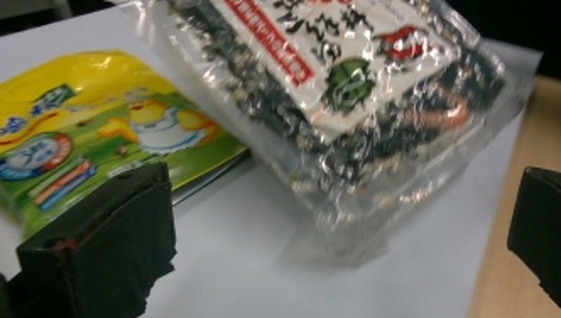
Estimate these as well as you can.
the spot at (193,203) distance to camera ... 226 millimetres
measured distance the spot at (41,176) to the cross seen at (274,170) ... Not in view
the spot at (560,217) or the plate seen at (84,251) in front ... Not found
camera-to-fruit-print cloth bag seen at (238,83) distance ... Not in view
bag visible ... Y
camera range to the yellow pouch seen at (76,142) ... 233 millimetres
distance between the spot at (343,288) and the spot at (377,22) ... 148 millimetres
